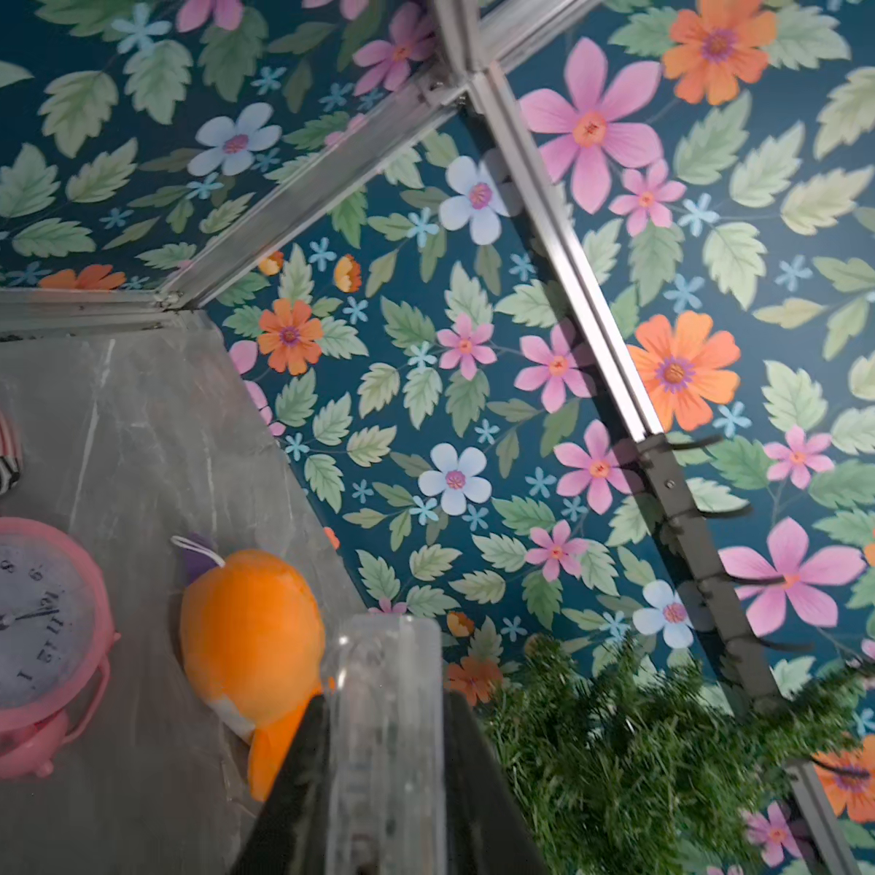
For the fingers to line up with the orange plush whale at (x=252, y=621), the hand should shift 4.0 in to the left.
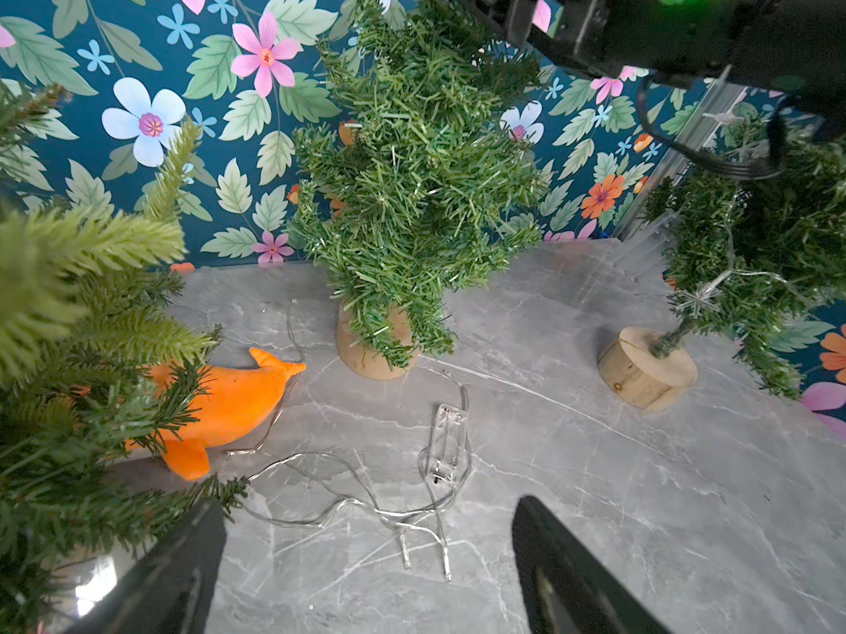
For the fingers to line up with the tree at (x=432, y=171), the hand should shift 1.5 in to the right.
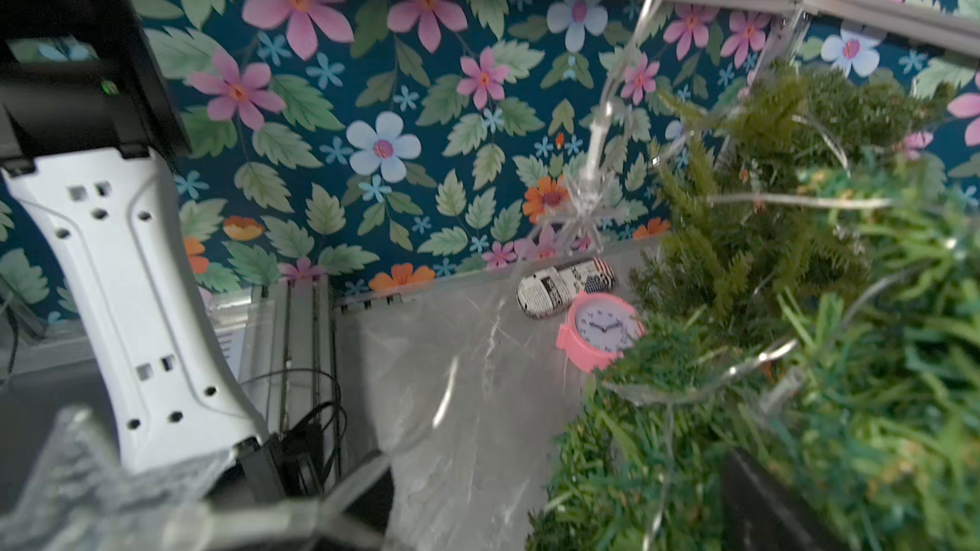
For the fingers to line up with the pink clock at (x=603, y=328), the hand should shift 3.0 in to the right.
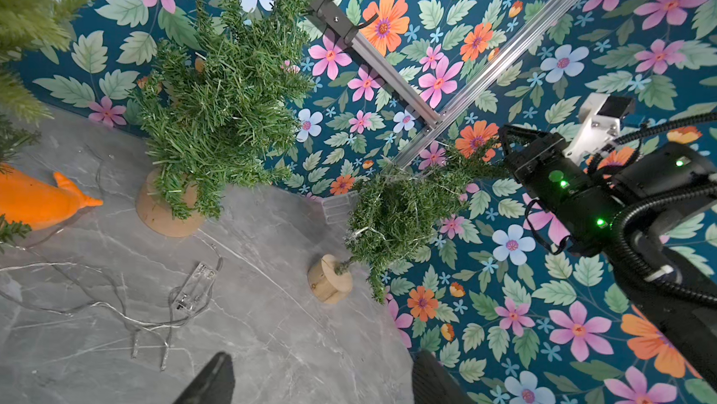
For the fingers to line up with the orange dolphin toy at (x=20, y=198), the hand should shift 13.5 in to the left.
